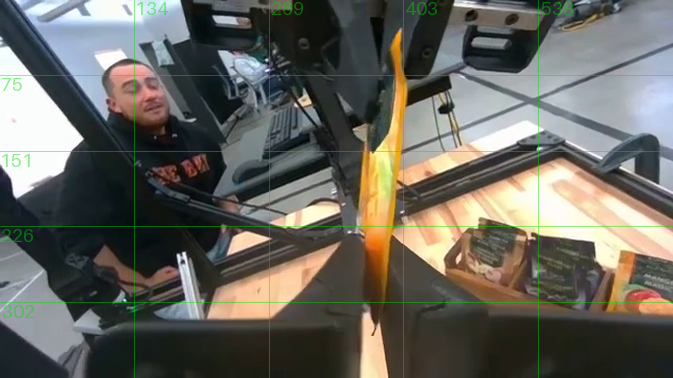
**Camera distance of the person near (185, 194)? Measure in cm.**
~63.3 cm

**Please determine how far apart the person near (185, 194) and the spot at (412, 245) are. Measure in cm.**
~42.3 cm

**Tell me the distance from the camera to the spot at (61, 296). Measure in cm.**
~68.6 cm

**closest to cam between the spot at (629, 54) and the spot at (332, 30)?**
the spot at (332, 30)

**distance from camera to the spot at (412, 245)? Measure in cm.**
~58.3 cm

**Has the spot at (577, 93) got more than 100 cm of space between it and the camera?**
yep

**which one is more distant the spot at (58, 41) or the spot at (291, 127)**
the spot at (58, 41)

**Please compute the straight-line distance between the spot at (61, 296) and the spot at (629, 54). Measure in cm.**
~381.6 cm

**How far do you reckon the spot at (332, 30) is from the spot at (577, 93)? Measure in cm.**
~306.5 cm

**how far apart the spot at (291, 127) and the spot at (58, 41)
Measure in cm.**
~472.5 cm

